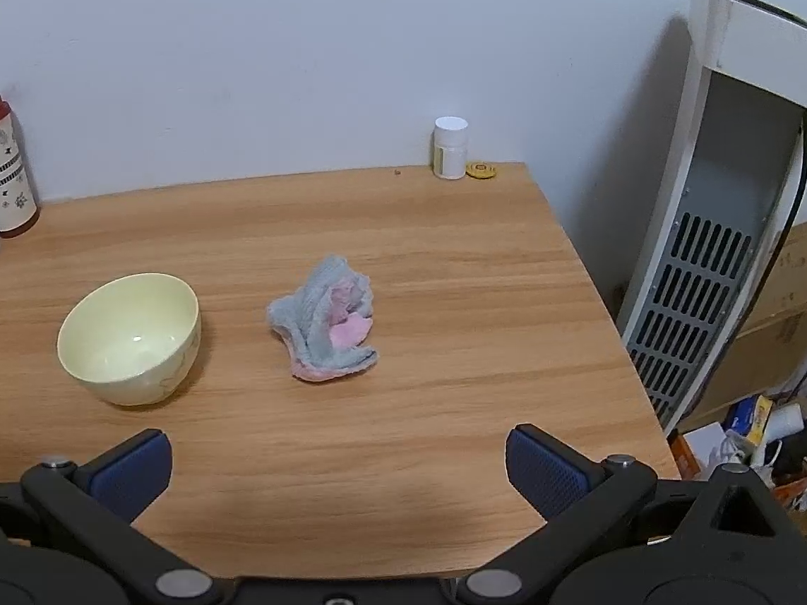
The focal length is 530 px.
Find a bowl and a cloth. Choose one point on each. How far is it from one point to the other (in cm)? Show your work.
Bowl: at (128, 339), depth ≈ 42.0 cm
Cloth: at (325, 320), depth ≈ 39.3 cm
Gap in the image plane ≈ 16.7 cm
Depth gap = 42.0 - 39.3 = 2.7 cm
Distance = √(gap in the image plane² + depth gap²) = √(16.7² + 2.7²) = 16.9 cm
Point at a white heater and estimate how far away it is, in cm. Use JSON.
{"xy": [744, 126], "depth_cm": 35.2}
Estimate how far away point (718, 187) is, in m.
0.408
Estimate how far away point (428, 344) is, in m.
0.439
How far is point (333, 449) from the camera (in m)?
0.370
